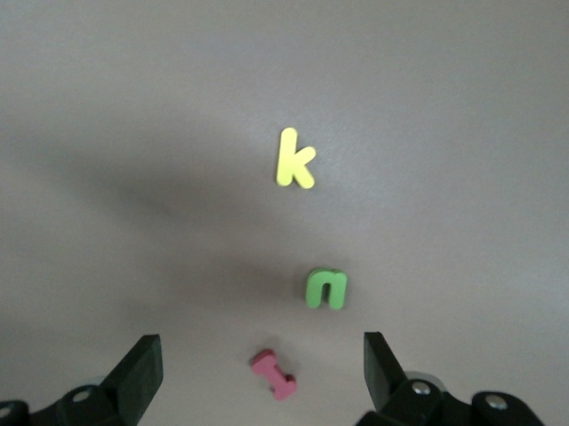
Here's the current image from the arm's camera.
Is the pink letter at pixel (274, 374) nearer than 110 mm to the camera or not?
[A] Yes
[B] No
[B] No
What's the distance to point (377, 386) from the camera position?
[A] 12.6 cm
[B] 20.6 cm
[A] 12.6 cm
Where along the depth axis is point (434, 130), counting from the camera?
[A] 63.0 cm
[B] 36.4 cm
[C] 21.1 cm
[C] 21.1 cm
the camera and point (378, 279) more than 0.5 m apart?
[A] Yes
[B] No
[B] No
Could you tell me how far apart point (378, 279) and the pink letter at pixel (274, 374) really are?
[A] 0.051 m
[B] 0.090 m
[B] 0.090 m
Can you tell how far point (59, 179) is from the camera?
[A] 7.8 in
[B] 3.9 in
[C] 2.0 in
[A] 7.8 in
